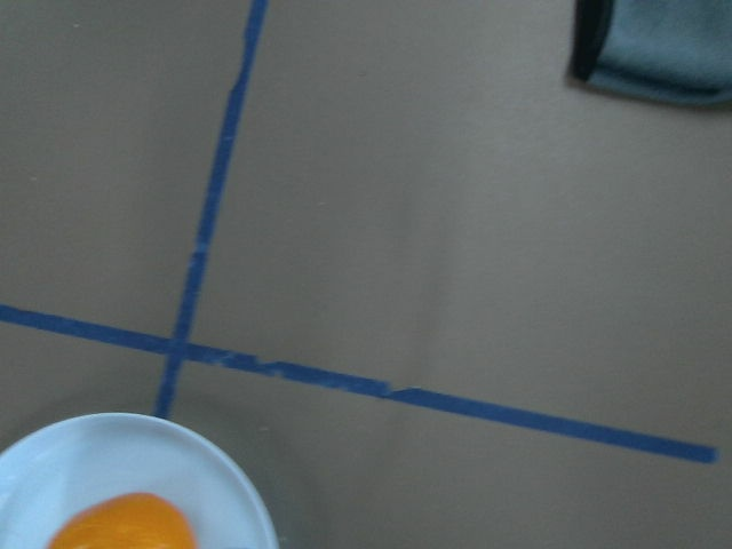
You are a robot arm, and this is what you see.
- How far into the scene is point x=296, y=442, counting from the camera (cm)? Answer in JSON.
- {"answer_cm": 31.0}
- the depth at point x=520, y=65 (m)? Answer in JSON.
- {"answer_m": 0.335}
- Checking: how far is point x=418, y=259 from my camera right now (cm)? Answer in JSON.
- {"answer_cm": 32.2}
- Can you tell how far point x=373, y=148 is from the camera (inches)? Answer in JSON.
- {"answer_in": 12.9}
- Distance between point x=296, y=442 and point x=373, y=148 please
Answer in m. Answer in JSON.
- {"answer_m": 0.183}
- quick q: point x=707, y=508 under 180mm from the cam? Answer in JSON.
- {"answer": false}
